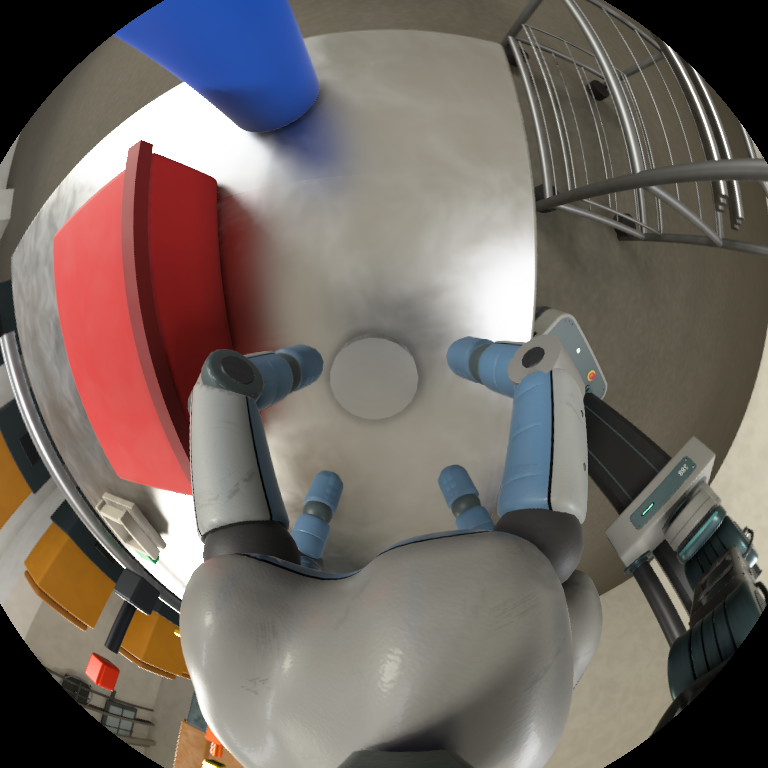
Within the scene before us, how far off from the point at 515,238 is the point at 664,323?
193.3cm

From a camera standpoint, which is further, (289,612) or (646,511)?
(646,511)

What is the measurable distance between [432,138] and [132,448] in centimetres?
35.4

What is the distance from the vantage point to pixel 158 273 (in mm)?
109

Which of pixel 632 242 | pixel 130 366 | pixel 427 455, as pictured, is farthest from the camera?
pixel 632 242

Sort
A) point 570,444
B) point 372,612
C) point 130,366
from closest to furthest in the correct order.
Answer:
point 372,612 < point 570,444 < point 130,366

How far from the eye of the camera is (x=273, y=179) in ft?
0.511

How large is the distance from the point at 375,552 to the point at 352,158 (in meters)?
0.455

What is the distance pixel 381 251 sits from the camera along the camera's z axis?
0.184 m

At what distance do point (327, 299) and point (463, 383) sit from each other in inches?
5.33

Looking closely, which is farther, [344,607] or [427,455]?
[427,455]

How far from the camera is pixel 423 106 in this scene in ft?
0.428

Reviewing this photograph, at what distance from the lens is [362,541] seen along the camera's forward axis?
32.1 cm

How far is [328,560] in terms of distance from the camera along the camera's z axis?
13.58 inches

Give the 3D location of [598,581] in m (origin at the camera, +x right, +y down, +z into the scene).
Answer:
(3.986, 3.670, 2.802)

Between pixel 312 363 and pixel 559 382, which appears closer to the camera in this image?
pixel 559 382

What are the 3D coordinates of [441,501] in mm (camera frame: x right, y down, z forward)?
(68, 139, 289)

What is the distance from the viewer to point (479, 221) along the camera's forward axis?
6.83 inches

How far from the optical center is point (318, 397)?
0.761 ft

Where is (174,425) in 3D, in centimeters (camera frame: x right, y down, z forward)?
(-12.8, 2.5, 12.6)

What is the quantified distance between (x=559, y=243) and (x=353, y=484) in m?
1.262

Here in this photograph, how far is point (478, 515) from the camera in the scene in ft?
0.436

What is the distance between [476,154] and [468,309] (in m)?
0.135
